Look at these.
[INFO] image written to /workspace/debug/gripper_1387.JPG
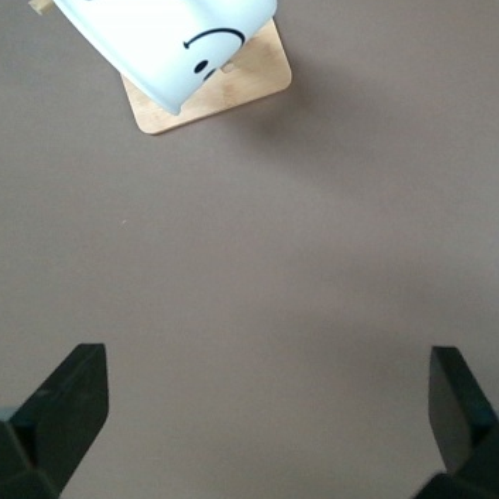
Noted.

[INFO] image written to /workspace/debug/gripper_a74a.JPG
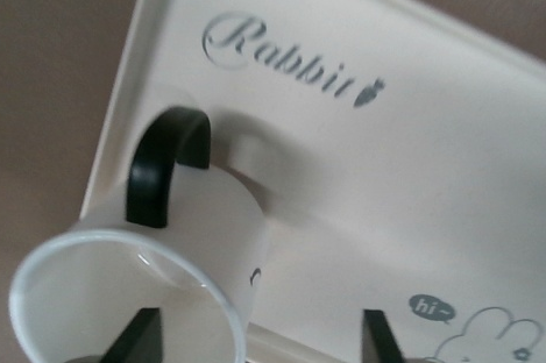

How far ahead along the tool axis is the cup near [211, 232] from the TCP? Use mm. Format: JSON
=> {"answer_mm": 22}
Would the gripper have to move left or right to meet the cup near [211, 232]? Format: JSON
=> {"answer": "left"}
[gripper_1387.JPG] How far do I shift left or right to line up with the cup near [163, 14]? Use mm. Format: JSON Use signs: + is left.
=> {"left_mm": 57}
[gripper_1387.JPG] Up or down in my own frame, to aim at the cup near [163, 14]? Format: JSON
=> {"answer": "up"}
